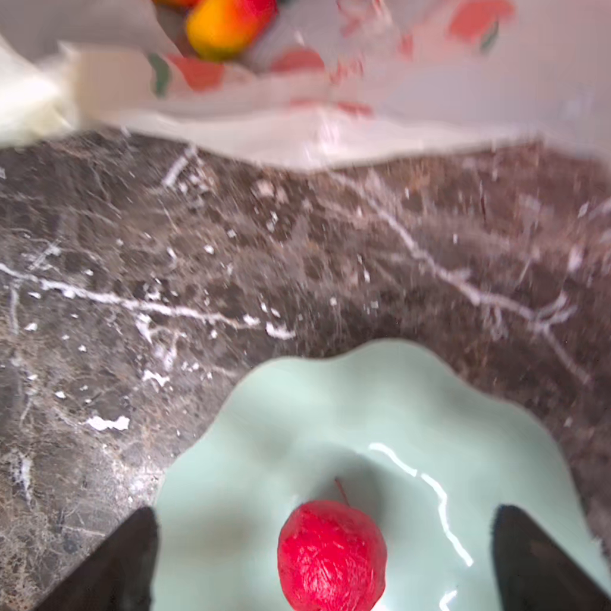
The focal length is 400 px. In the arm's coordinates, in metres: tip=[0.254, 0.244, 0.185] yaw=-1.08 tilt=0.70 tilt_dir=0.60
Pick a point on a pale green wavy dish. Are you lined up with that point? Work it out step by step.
Pale green wavy dish: at (373, 418)
Where the gripper would land if lowered straight down: (349, 444)
Offset right in the image ≈ 0.014 m
Offset up in the image ≈ 0.016 m
Image right, in the arm's axes = (cos(yaw), sin(yaw)) = (cos(-1.08), sin(-1.08)) = (0.471, -0.882)
Image up, in the arm's axes = (-sin(yaw), cos(yaw)) = (0.882, 0.471)
Move = offset right × image right + offset up × image up = 0.014 × (0.471, -0.882) + 0.016 × (0.882, 0.471) = (0.021, -0.005) m
Goal = tip + move = (0.254, 0.244) + (0.021, -0.005) = (0.275, 0.239) m
Length of the move = √(0.021² + (-0.005)²) = 0.022 m
Lined up (within 0.02 m)? 0.022 ≥ 0.02, so no
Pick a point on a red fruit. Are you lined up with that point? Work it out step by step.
Red fruit: at (330, 547)
Where the gripper would land if lowered straight down: (349, 444)
Offset right in the image ≈ -0.008 m
Offset up in the image ≈ -0.041 m
Image right, in the arm's axes = (cos(yaw), sin(yaw)) = (cos(-1.08), sin(-1.08)) = (0.471, -0.882)
Image up, in the arm's axes = (-sin(yaw), cos(yaw)) = (0.882, 0.471)
Move = offset right × image right + offset up × image up = -0.008 × (0.471, -0.882) + (-0.041) × (0.882, 0.471) = (-0.040, -0.012) m
Goal = tip + move = (0.254, 0.244) + (-0.040, -0.012) = (0.214, 0.232) m
Length of the move = √((-0.040)² + (-0.012)²) = 0.042 m
Lined up (within 0.02 m)? 0.042 ≥ 0.02, so no
